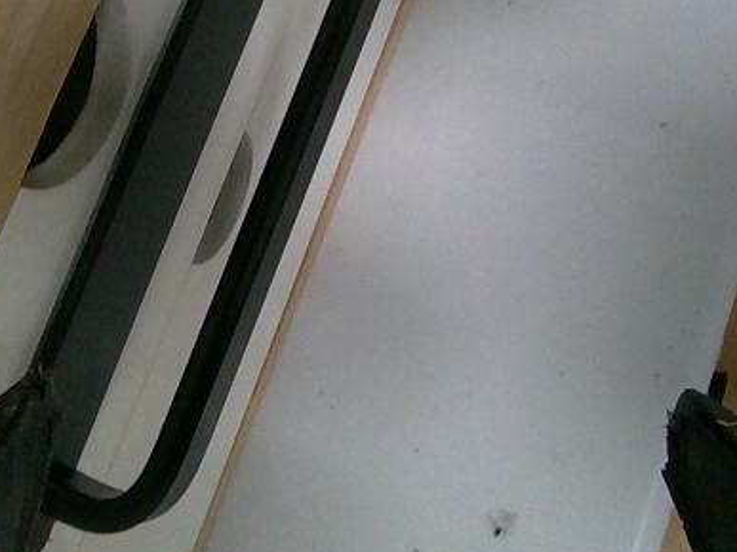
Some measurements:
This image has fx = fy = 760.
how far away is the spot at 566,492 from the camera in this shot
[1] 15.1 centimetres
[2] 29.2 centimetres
[2] 29.2 centimetres
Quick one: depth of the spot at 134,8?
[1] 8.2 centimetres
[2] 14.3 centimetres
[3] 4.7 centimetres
[2] 14.3 centimetres
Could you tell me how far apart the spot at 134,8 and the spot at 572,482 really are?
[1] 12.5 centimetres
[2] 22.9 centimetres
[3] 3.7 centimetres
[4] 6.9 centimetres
[2] 22.9 centimetres
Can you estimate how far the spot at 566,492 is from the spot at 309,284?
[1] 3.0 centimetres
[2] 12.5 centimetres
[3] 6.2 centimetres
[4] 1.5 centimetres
[2] 12.5 centimetres
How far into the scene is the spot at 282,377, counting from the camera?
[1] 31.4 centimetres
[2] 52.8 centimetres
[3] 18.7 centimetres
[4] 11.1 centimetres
[1] 31.4 centimetres
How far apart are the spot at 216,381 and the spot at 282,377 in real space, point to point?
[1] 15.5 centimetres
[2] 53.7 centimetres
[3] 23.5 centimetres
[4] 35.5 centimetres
[1] 15.5 centimetres
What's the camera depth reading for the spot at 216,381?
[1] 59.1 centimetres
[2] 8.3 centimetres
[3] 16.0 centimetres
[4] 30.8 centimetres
[3] 16.0 centimetres
